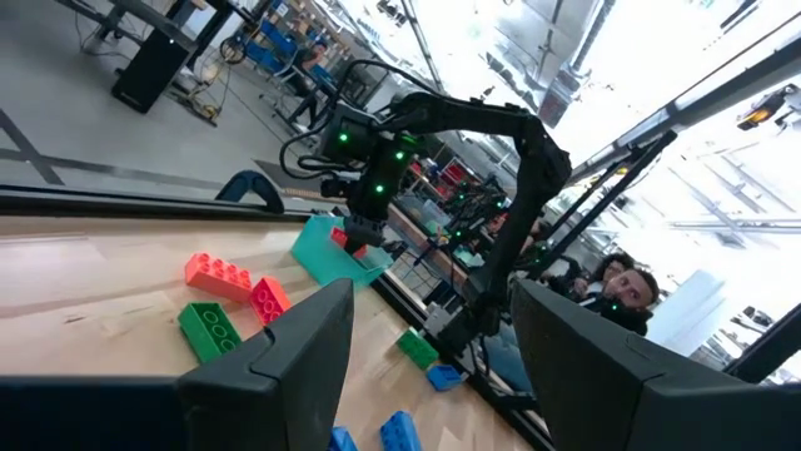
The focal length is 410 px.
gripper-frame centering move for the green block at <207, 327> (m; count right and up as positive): [-0.18, -0.14]
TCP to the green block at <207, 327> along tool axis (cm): 20
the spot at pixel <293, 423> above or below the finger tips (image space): below
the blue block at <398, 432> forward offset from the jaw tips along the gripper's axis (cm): 22
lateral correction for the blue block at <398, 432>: left
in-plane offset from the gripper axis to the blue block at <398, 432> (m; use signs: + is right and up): [-0.02, -0.28]
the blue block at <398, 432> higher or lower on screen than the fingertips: lower
